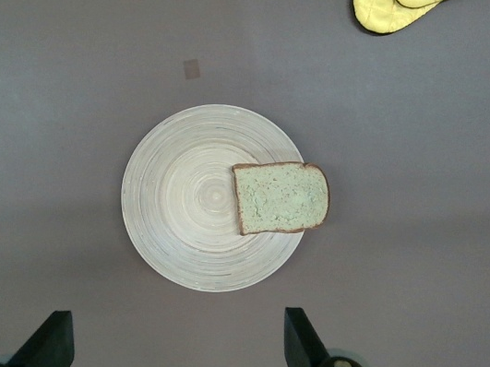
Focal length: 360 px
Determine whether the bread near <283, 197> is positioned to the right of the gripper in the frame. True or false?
true
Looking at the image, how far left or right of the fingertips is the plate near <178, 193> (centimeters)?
left by 3
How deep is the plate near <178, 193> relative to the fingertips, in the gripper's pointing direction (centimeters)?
43
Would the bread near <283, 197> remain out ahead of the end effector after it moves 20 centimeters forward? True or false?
true
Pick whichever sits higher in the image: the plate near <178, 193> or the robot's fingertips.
the plate near <178, 193>
